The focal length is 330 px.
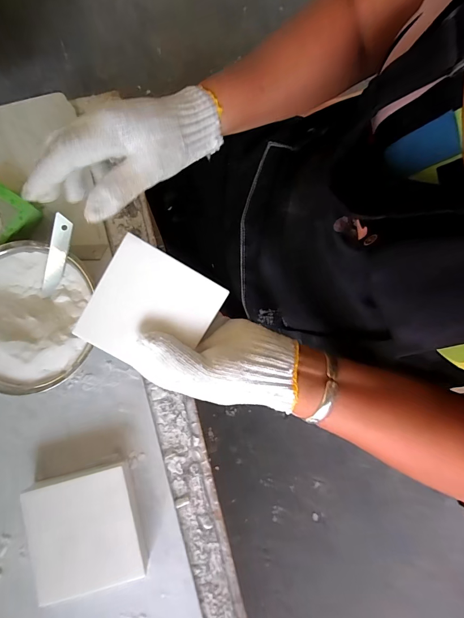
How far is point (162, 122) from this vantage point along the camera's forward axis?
0.235 metres

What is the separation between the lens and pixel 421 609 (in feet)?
4.042

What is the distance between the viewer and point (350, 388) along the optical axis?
292 mm

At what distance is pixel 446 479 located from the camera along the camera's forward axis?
296 mm

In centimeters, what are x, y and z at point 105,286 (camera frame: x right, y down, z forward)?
(-11.0, -2.0, 26.3)

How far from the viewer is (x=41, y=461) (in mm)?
328

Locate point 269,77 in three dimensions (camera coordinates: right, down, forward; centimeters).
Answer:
(3.0, -20.7, 28.5)

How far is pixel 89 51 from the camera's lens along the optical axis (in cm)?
140.3

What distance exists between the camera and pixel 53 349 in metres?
0.298

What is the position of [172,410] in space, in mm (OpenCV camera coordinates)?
(-71, 110, 362)

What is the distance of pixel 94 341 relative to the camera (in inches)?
10.59

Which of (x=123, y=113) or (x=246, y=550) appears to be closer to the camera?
(x=123, y=113)

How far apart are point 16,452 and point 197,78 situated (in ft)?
4.888

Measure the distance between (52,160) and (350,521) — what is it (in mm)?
1387

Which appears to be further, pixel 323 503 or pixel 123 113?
pixel 323 503

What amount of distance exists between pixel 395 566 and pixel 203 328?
1359 millimetres

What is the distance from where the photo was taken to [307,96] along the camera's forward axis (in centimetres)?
32.5

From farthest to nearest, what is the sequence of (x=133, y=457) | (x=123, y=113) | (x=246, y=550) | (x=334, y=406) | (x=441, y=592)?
(x=441, y=592) > (x=246, y=550) > (x=133, y=457) > (x=334, y=406) > (x=123, y=113)

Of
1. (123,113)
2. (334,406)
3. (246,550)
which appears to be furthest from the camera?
(246,550)

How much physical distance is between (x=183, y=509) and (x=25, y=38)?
188.7 centimetres

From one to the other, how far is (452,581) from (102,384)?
1459 millimetres

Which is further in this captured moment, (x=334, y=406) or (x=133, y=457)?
(x=133, y=457)

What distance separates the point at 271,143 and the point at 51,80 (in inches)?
52.77
